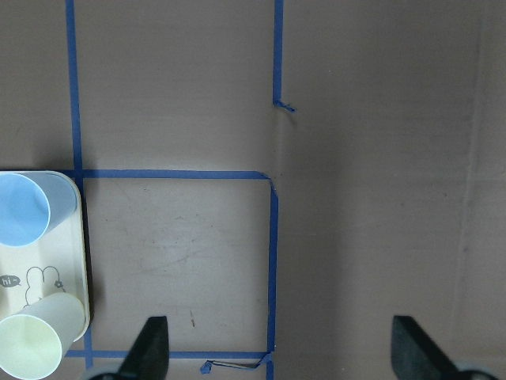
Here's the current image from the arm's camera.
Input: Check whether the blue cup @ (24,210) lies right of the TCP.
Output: no
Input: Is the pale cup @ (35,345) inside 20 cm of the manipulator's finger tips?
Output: no
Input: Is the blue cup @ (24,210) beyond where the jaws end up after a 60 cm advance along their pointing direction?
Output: no
